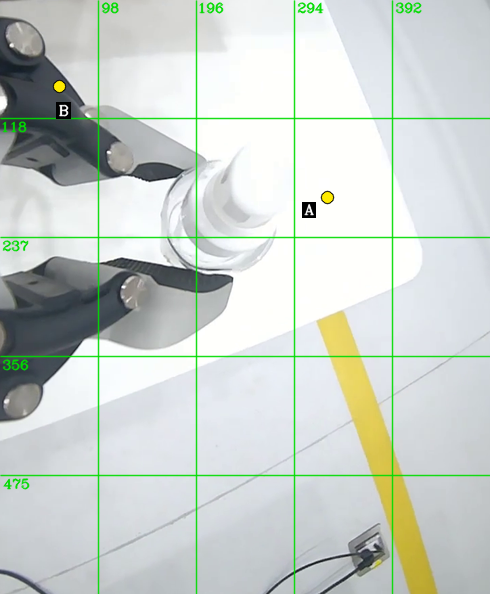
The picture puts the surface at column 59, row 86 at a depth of 6.8 cm.
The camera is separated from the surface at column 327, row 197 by 30.0 cm.
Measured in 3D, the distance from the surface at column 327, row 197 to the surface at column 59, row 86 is 26.5 cm.
